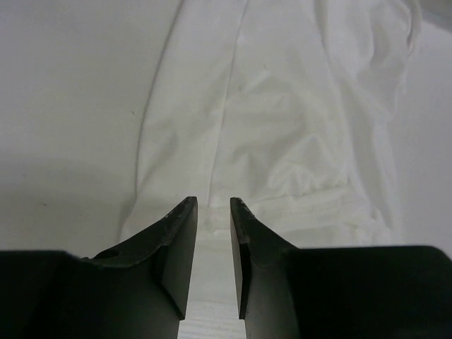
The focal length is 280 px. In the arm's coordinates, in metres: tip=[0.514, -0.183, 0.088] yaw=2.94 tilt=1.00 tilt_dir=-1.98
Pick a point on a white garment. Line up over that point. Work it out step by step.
White garment: pixel (273, 102)
Where the gripper would land: (188, 202)
Gap right in the image ≈ 0.073 m
Gap up in the image ≈ 0.085 m
Image right, in the arm's axes = (cos(yaw), sin(yaw)) = (cos(2.94), sin(2.94)) = (-0.980, 0.200)
Image up, in the arm's axes = (-sin(yaw), cos(yaw)) = (-0.200, -0.980)
Move = gap right × image right + gap up × image up = 0.073 × (-0.980, 0.200) + 0.085 × (-0.200, -0.980) = (-0.089, -0.069) m
Target = tip + move = (0.514, -0.183) + (-0.089, -0.069) = (0.425, -0.252) m
Length of the move = √((-0.089)² + (-0.069)²) = 0.113 m
Lined up before moving (within 0.02 m)? 0.113 ≥ 0.02, so no
